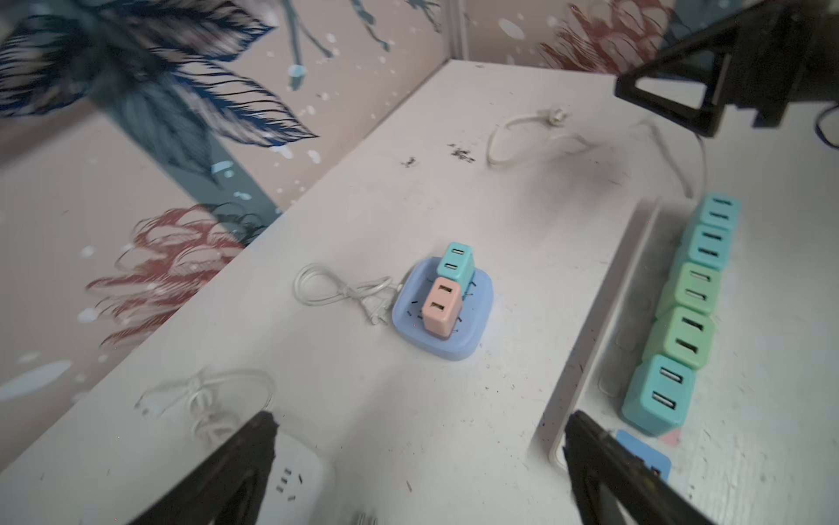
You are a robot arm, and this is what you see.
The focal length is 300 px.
**Question:** Relative to the white power strip, tell me if the small blue socket block at x=453, y=346 is right or left in the image.
**Answer:** left

**Question:** From what you can see on screen, is the white socket up or down from the white power strip?
**Answer:** down

**Question:** Is the teal plug at x=455, y=261 at a distance of at most 10 cm from the gripper's fingertips, in a straight line?
**Answer:** no

**Question:** Based on this photo, does the end effector appear right of the pink plug at x=442, y=306?
**Answer:** no

**Question:** To come in line with the gripper, should the white socket be moved right or left in this photo?
**Answer:** right

